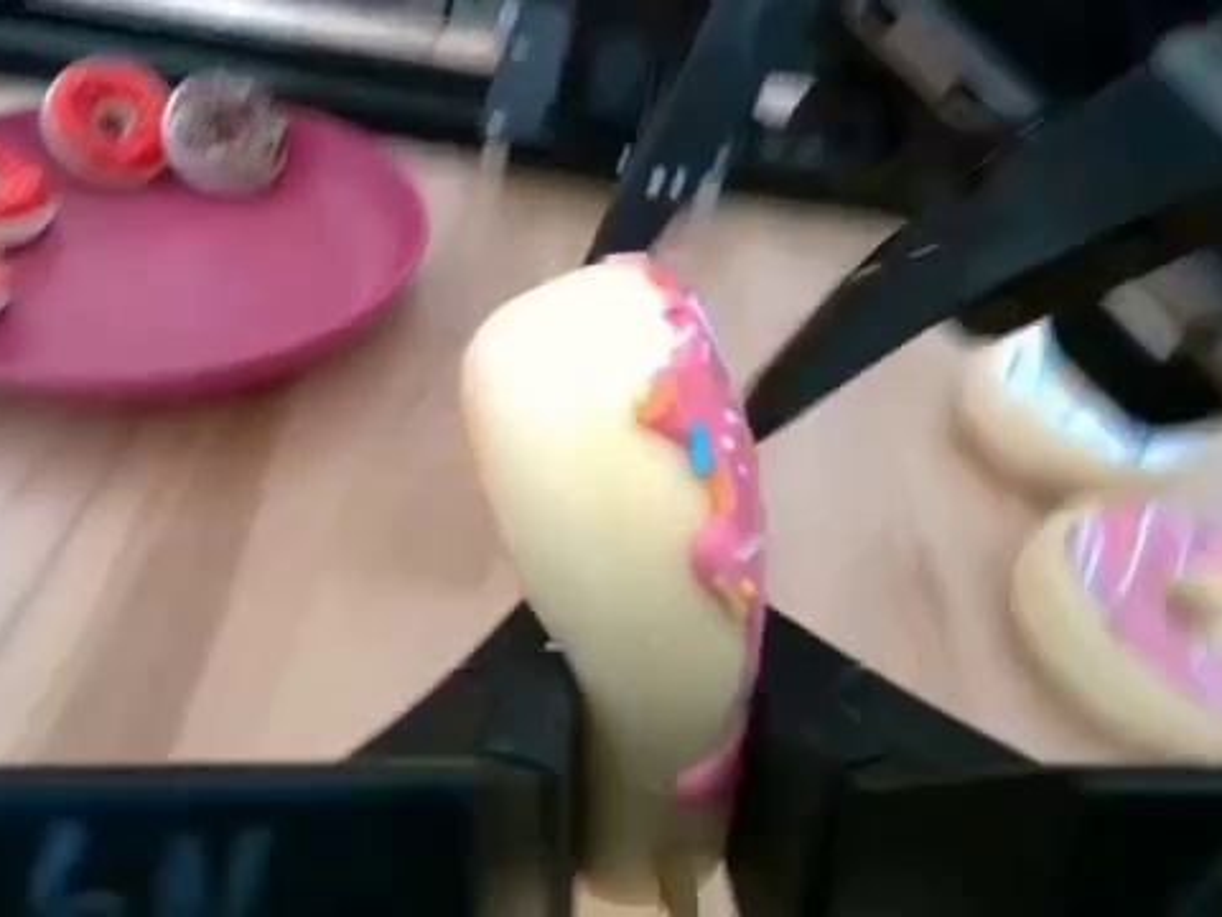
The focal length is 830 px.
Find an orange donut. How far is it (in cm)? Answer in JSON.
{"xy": [105, 98], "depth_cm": 33.6}
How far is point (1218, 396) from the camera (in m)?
0.15
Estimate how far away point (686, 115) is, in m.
0.12
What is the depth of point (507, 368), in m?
0.08
